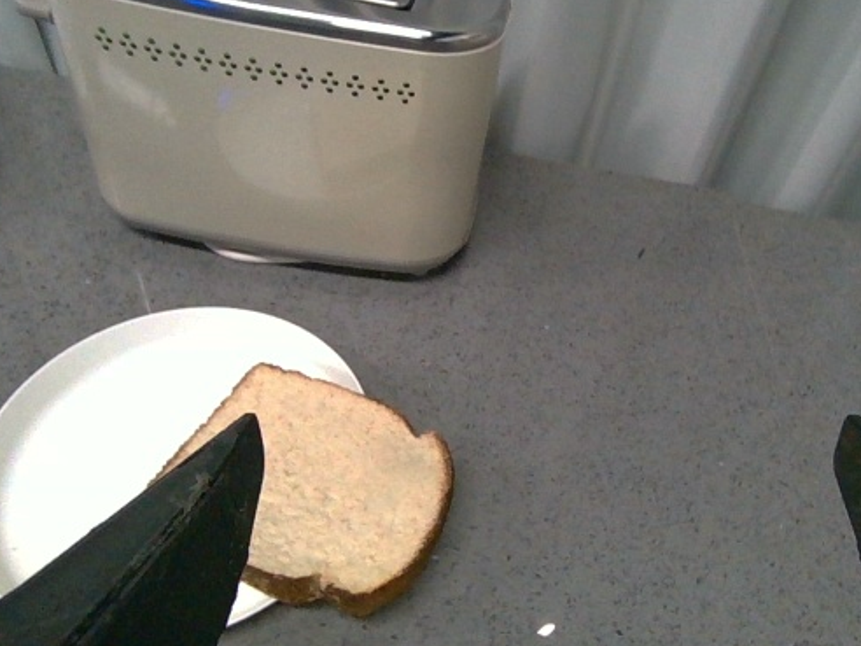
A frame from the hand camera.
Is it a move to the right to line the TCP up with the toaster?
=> no
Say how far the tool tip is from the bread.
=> That's about 247 mm.
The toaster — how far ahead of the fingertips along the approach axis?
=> Roughly 295 mm.
